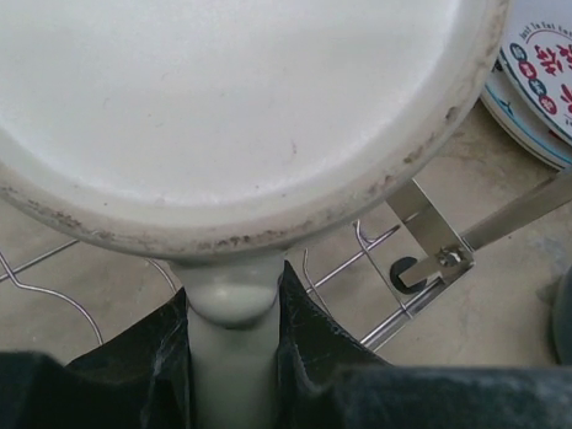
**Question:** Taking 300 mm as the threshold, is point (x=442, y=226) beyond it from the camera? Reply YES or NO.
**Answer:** NO

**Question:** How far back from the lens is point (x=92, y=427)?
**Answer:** That's 31 mm.

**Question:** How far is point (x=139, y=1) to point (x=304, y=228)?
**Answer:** Best guess: 44 mm.

